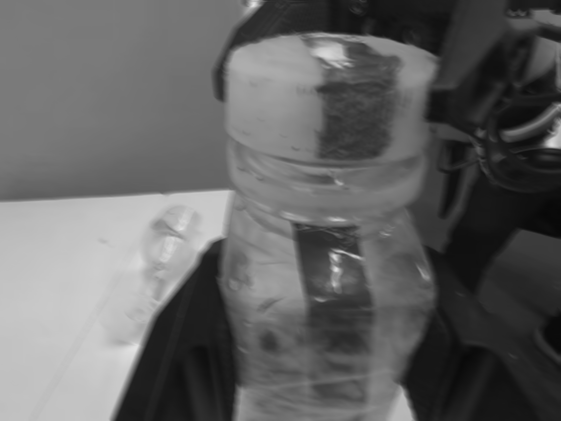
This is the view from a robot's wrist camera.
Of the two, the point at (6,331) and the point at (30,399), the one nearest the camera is the point at (30,399).
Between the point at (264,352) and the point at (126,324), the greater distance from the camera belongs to the point at (126,324).
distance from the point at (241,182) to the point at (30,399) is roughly 346 millimetres
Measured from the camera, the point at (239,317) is 62 millimetres away.
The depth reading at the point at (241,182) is 63 millimetres.
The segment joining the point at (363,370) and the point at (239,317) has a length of 26 millimetres.
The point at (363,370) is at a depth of 66 millimetres.
